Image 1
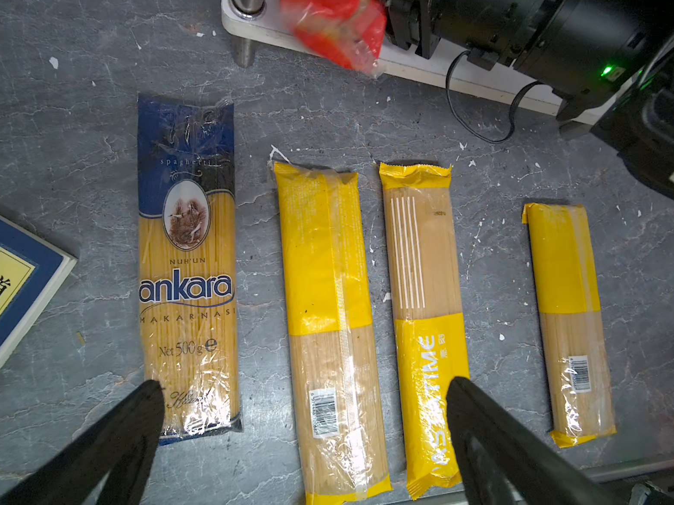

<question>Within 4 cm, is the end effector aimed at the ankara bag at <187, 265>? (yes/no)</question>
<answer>no</answer>
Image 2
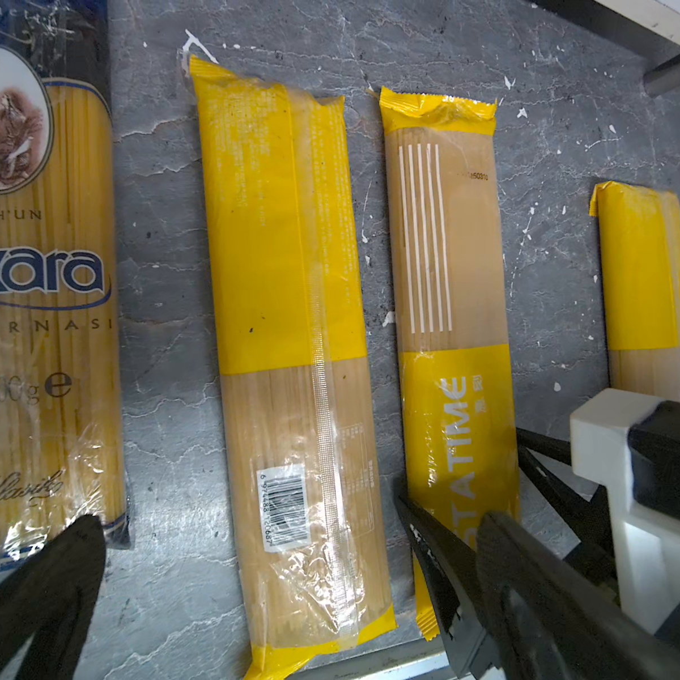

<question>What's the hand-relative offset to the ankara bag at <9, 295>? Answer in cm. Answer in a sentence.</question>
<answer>It's 11.1 cm left, 2.9 cm up and 8.0 cm forward.</answer>
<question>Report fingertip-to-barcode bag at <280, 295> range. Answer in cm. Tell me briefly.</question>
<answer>Approximately 12.1 cm.</answer>
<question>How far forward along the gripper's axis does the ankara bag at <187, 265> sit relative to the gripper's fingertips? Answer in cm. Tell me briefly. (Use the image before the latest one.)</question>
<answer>Approx. 14.3 cm.</answer>
